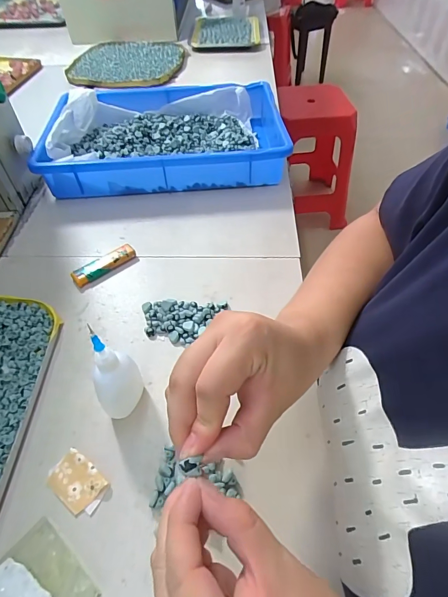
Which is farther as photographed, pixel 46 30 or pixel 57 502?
pixel 46 30

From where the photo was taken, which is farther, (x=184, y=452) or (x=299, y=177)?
(x=299, y=177)

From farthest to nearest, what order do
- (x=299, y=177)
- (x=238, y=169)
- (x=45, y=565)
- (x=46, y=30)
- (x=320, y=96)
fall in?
(x=299, y=177)
(x=320, y=96)
(x=46, y=30)
(x=238, y=169)
(x=45, y=565)

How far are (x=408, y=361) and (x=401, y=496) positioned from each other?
7.2cm

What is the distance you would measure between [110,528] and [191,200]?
0.414 m

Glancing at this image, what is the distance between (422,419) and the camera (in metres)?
0.196

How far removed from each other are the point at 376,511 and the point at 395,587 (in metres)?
0.033

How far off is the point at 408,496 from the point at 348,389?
0.235ft

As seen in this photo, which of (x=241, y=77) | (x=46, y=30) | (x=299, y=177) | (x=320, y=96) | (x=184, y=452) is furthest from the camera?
(x=299, y=177)

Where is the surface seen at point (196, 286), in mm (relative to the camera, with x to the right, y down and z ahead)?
(-32, -14, 418)

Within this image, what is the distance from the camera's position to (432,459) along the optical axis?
18.7 centimetres

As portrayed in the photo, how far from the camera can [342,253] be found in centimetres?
32.7

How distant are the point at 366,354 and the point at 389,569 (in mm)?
116

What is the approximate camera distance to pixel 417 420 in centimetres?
19.8

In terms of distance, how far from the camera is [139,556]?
0.257 meters

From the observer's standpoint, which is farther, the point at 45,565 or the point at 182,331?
the point at 182,331

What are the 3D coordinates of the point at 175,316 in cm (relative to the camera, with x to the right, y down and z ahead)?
(-5.2, 1.9, 38.1)

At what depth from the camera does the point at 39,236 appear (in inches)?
19.17

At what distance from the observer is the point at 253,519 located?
17.5 centimetres

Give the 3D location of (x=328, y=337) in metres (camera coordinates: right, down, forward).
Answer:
(0.074, 0.028, 0.255)

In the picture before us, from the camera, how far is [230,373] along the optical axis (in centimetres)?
18.7

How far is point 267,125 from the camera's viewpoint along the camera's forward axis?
26.15 inches

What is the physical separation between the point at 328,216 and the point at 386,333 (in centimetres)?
152.5
